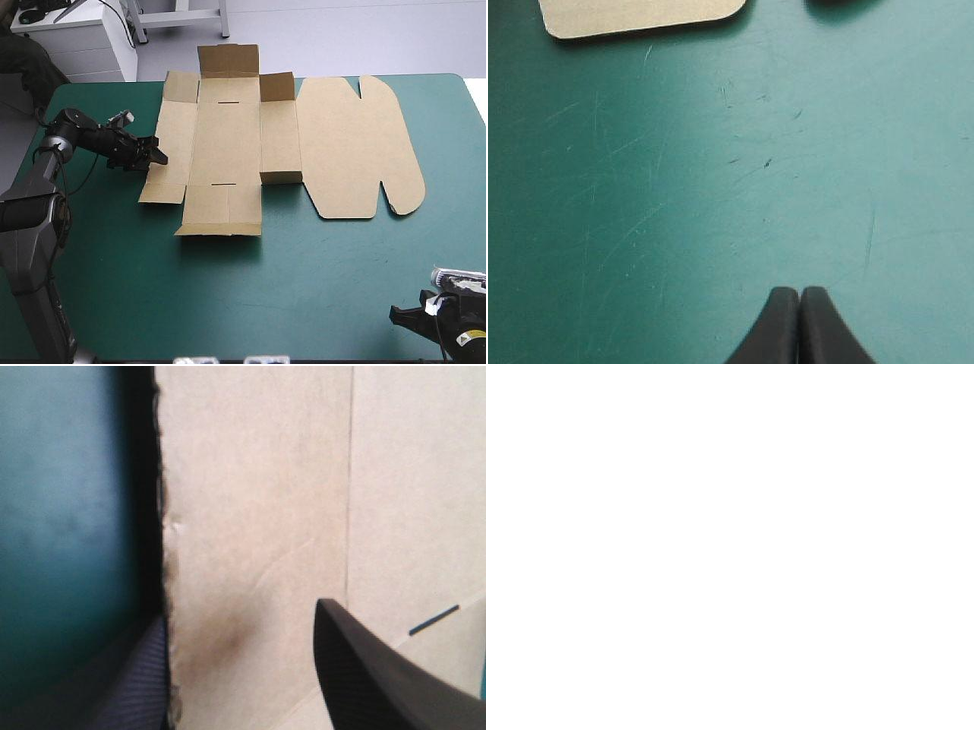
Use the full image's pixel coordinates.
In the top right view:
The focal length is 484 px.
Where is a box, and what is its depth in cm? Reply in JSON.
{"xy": [646, 6], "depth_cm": 29.5}
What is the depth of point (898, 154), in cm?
24.7
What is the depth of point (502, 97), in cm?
27.8
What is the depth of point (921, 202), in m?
0.236
